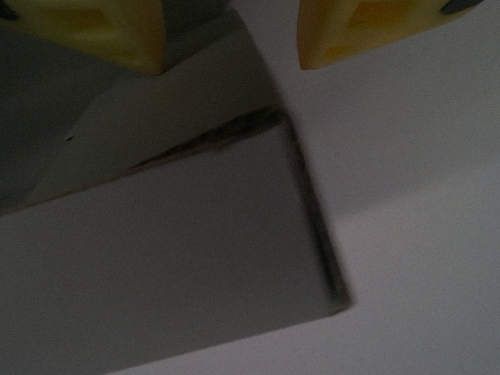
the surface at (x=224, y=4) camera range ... 0.126 metres
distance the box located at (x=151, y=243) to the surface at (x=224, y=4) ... 0.102 metres
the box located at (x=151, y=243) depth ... 0.059 metres
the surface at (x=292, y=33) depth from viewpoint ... 0.134 metres
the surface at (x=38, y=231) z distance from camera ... 0.056 metres
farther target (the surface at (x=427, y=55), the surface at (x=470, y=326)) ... The surface at (x=470, y=326)
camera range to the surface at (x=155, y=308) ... 0.066 metres
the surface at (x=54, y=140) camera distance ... 0.148 metres
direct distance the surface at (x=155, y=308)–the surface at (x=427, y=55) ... 0.142 metres
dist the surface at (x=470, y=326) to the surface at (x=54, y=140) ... 0.286 metres
